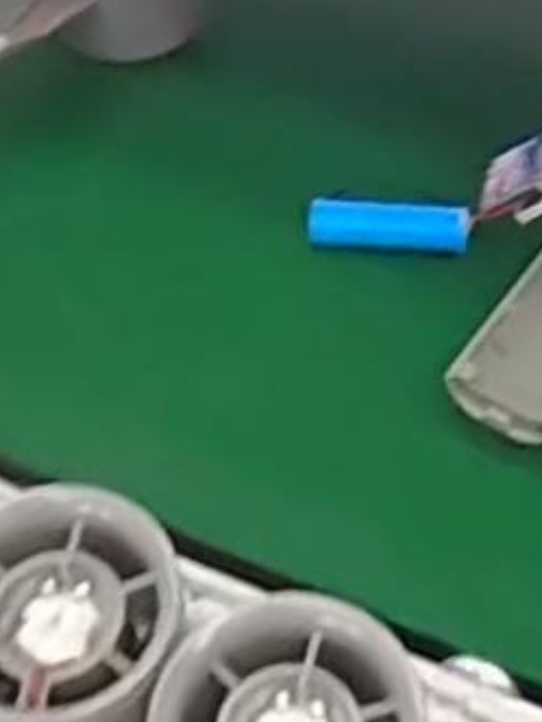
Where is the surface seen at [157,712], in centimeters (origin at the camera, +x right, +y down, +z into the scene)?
(-2.3, 7.3, 30.0)

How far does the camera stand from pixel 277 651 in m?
0.315

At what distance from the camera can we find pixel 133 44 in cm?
50.1

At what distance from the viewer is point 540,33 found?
557mm

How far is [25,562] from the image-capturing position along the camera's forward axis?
1.080 ft

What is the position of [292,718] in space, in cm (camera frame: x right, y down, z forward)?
(0.5, 7.7, 30.9)

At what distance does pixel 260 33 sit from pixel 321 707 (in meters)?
0.320

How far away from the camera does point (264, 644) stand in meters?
0.315

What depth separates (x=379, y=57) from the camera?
22.27 inches

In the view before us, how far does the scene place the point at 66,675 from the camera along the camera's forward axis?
1.039 feet

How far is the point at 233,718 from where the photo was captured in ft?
1.008

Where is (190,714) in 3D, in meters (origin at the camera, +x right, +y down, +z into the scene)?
(-0.017, 0.075, 0.306)

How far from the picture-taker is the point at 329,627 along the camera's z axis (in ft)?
1.029
